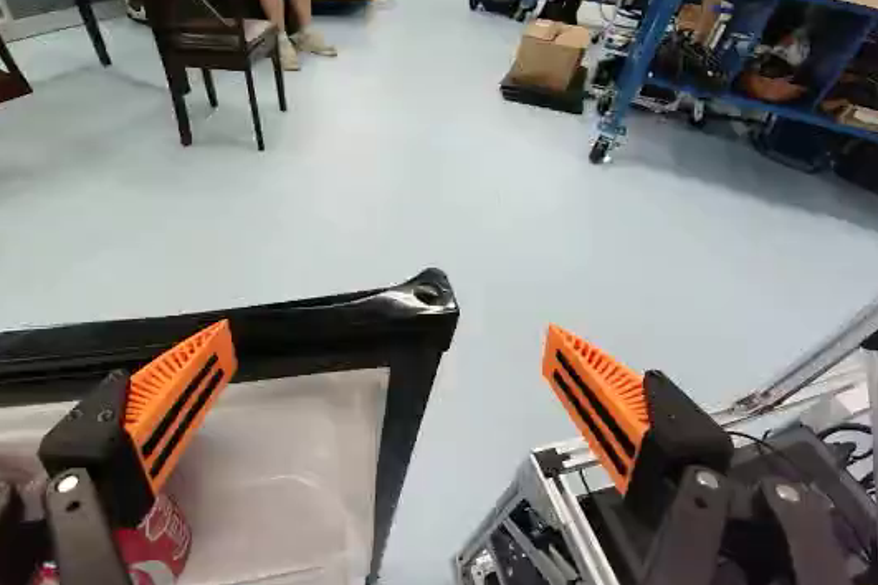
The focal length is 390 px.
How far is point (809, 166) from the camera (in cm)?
202.0
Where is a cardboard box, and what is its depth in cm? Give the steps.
Location: (551, 48)
Opposite edges: (519, 44), (577, 64)
Size in the image = √((577 − 519)² + (64 − 44)²) = 61 px
Actual size ≈ 36.5 cm
Depth = focal length × actual size / size in the image = 390 × 36.5 / 61 = 233.4 cm
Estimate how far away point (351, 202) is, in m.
1.557
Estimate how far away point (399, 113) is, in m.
2.211
